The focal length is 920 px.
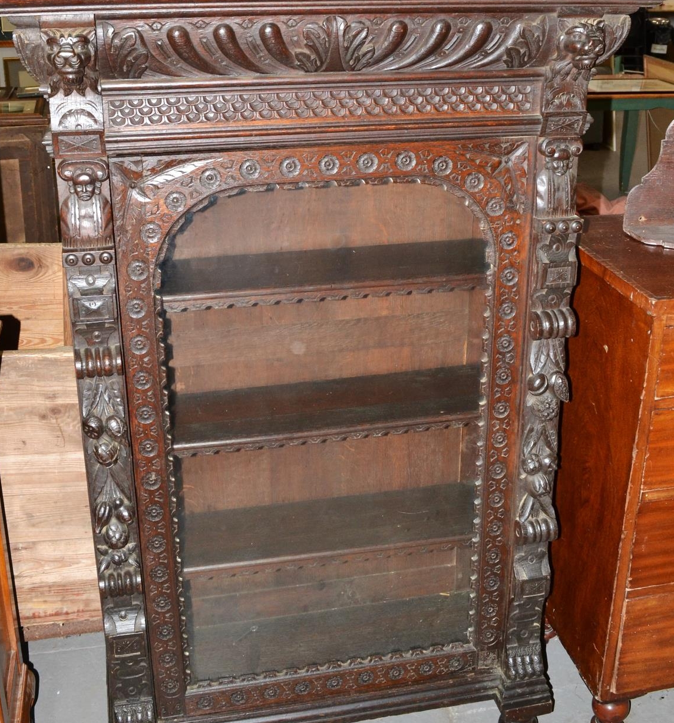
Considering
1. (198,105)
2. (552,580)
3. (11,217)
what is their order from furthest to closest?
1. (11,217)
2. (552,580)
3. (198,105)

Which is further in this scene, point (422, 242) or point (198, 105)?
point (422, 242)

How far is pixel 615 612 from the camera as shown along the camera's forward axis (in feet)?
6.08

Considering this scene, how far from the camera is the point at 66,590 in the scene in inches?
85.8

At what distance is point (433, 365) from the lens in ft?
6.03

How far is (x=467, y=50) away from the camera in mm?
1447

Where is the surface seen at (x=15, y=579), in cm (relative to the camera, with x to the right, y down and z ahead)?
(-76, 51, 215)

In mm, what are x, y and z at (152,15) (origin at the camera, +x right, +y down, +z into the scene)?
(-261, -491, 1304)

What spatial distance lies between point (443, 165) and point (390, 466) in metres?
0.68

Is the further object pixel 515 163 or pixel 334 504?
pixel 334 504

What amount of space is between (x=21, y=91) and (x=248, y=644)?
2.97 m

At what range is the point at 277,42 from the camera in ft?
4.48

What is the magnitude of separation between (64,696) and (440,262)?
1324mm

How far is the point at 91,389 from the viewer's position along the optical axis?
1500 millimetres

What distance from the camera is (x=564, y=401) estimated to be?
179 centimetres

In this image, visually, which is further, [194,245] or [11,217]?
[11,217]

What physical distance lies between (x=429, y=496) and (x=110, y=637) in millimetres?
689

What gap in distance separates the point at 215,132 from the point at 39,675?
1.42 meters

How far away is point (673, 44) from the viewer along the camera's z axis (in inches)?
309

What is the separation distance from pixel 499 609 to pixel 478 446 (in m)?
0.38

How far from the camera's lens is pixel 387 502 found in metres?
1.90

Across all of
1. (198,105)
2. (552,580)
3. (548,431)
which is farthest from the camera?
(552,580)

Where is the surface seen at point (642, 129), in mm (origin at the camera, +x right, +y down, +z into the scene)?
(2025, -1536, 6142)
